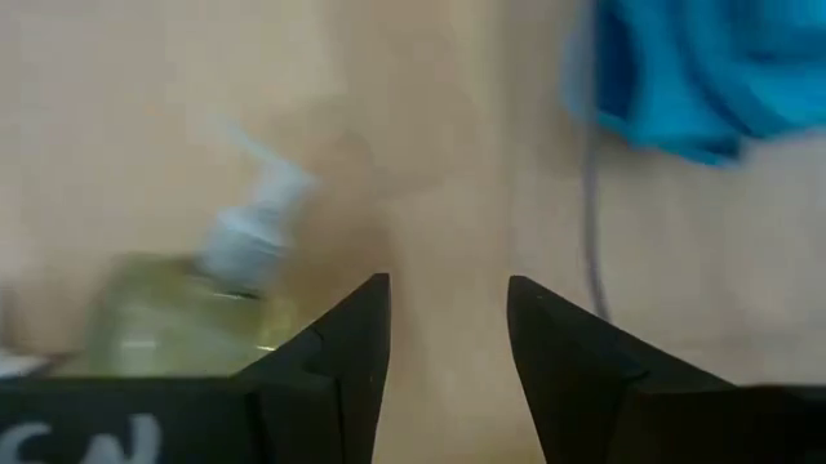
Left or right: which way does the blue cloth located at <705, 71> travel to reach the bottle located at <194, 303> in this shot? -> left
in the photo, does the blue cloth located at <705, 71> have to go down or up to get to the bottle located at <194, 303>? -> down
